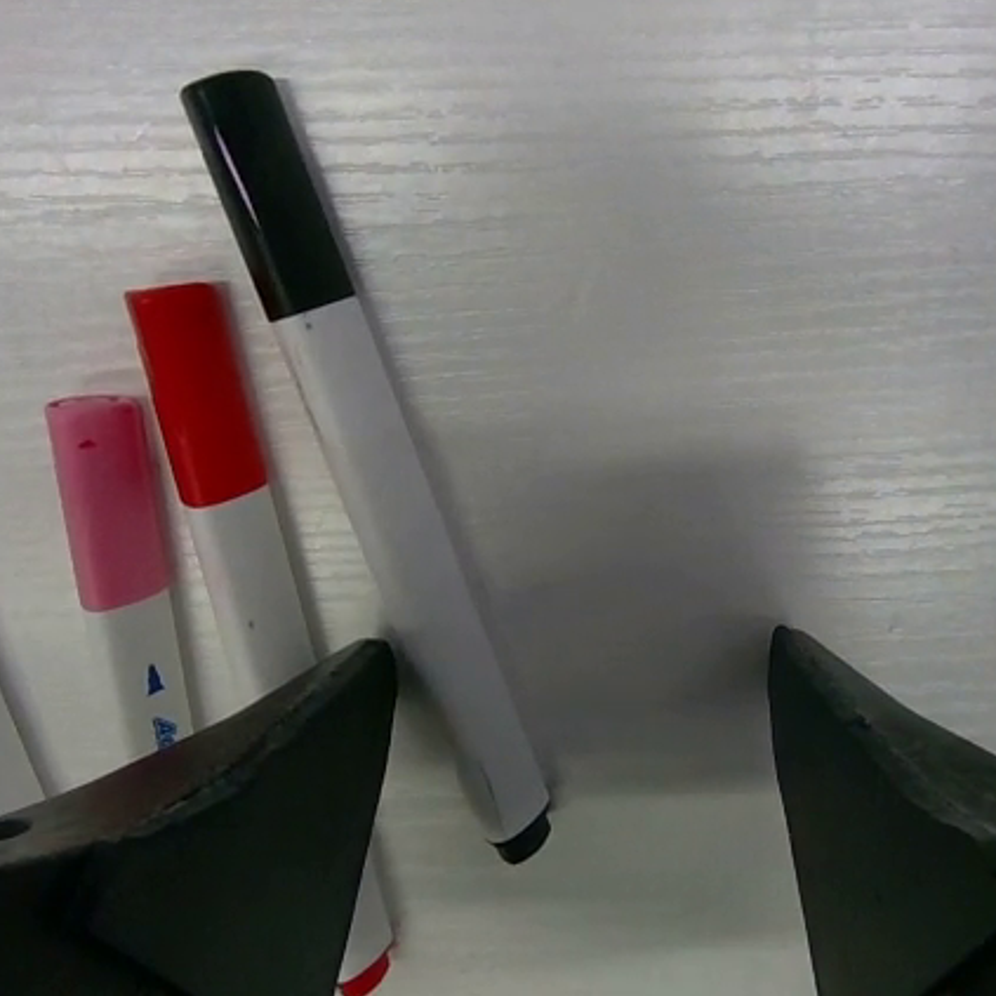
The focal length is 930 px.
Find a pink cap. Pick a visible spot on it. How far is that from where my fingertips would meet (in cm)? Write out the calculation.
Where the fingertips would meet: pixel (579, 657), depth ~ 14.9 cm
Pink cap: pixel (102, 460), depth ~ 13.4 cm
Ahead = object depth - fingertip depth = 13.4 - 14.9 = -1.5 cm
Right of the fingertips ~ -6.9 cm
Down from the fingertips ~ -3.0 cm
Straight-line distance = sqrt(ahead**2 + right**2 + down**2) = sqrt((-1.5)**2 + (-6.9)**2 + (-3.0)**2) = 7.7 cm
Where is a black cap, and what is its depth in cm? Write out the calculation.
Pixel: (243, 130)
Edge pixels: (224, 208), (309, 174)
Apparent size = sqrt((309 - 224)**2 + (208 - 174)**2) = 92 px
Actual size ~ 1.2 cm
Distance from the camera = focal length * actual size / apparent size = 930 * 1.2 / 92 = 12.1 cm
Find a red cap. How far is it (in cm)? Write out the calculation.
Pixel: (187, 347)
Edge pixels: (170, 286), (227, 500)
Apparent size = sqrt((227 - 170)**2 + (500 - 286)**2) = 221 px
Actual size ~ 3.1 cm
Distance from the camera = focal length * actual size / apparent size = 930 * 3.1 / 221 = 13.0 cm
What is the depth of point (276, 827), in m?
0.10
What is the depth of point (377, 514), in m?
0.14
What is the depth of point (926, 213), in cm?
13.0
